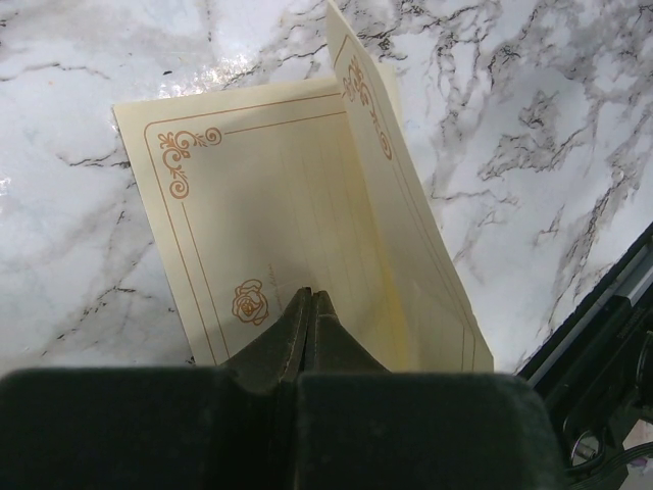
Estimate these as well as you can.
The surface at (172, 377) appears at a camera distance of 33mm.
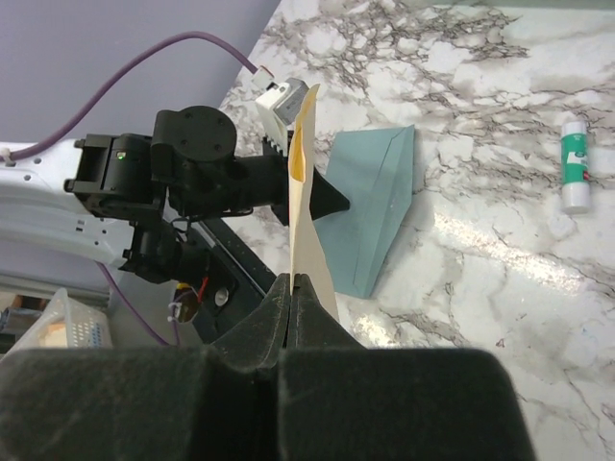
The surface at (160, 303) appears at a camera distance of 710mm.
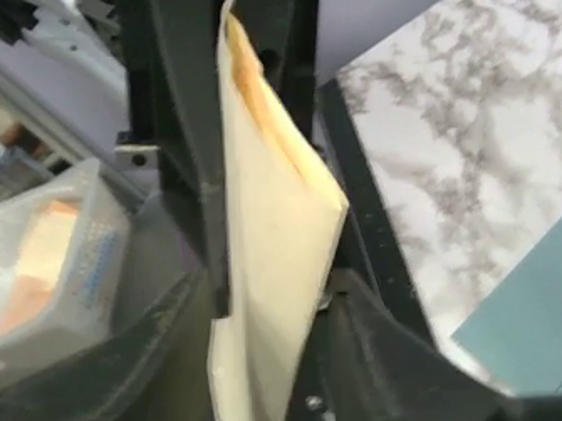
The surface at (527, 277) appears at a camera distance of 495mm.
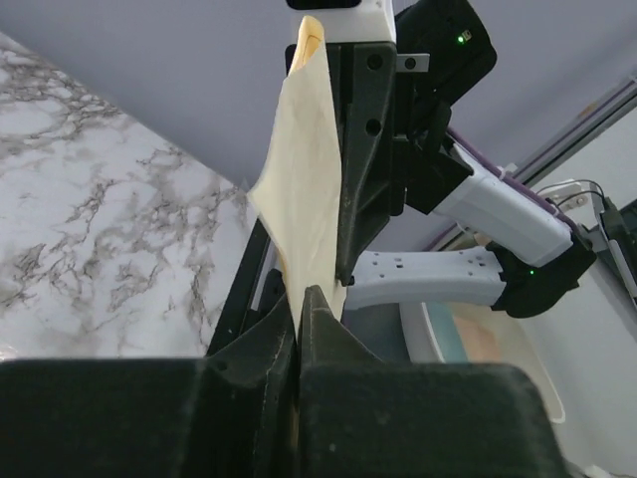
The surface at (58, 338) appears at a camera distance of 363mm.
